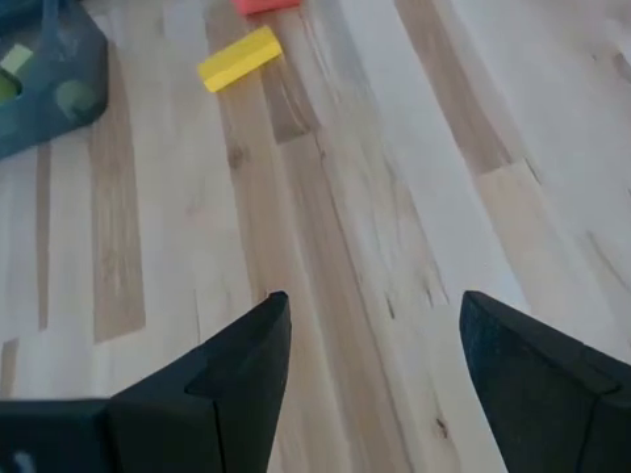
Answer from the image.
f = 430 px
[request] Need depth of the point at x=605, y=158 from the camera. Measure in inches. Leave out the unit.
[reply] 10.7
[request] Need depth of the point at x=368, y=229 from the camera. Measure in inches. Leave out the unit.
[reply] 11.9
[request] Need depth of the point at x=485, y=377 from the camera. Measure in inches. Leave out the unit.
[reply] 3.5
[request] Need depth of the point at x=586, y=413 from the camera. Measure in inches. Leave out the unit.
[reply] 2.3
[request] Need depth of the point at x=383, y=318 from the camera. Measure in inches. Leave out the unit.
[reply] 11.0
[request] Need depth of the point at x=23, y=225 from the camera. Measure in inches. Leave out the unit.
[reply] 15.8
